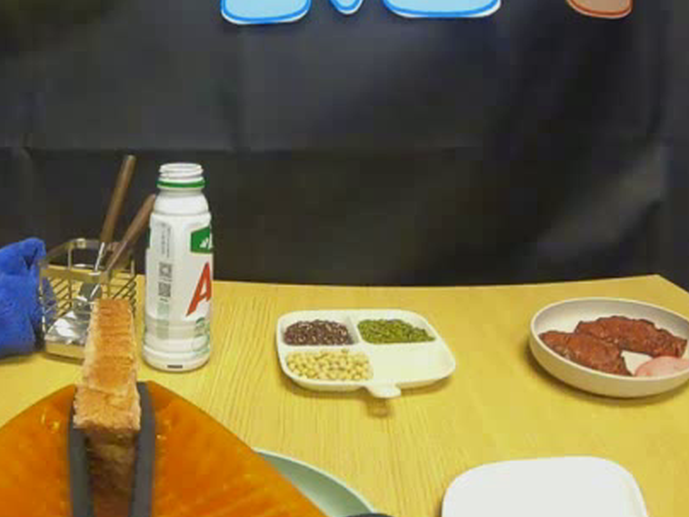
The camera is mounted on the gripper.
What is the distance between the surface at (445, 200) and the upright white bottle at (178, 267), measured point to point (mm)? Reply in plain English.
~400mm
What is the distance between the surface at (231, 40) and the surface at (154, 335), measured point to point (mm)? Reply in plain English.
~427mm
What is the distance between the surface at (367, 151) and the surface at (258, 152), measured point to point (mm)? Reply in plain English.
~138mm
What is the distance between the surface at (389, 65) and the surface at (58, 41), measured point to point (mm)? Reply in plain English.
~445mm
quick q: the upright white bottle at (178, 267) under 1000mm from the cam?
Yes.
What distance is the surface at (367, 151) from the camera at (mm)? Reply in plain English.
The surface at (367, 151) sits about 690mm away.
How far back from the lens is the surface at (445, 200) (mm)? Reply in plain English.
It's about 726mm away.
between the surface at (154, 335) and the surface at (389, 65) which is further from camera
Reply in plain English.
I think the surface at (389, 65).
